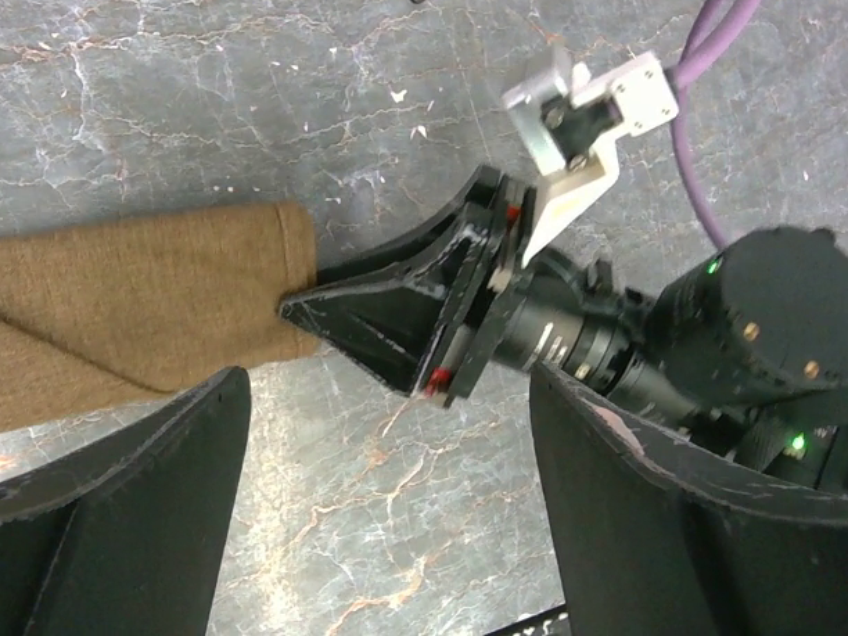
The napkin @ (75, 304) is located 7 in from the end effector's fingertips.
